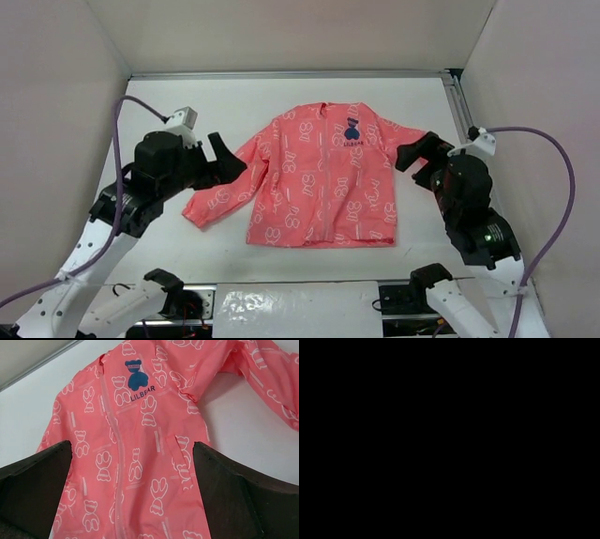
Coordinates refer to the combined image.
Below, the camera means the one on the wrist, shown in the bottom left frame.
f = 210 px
1. What's the approach distance from the fingertips to the dark blue bear badge @ (133,374)? I need it in cm. A rough figure will do.
About 29 cm
2. Lateral offset, tool tip to the zip @ (120,461)? I need it in cm. A rough figure will do.
4 cm left
3. What advance is still needed to bring the fingertips level with the zip @ (120,461)? I need it in cm. A rough figure will do.
About 14 cm
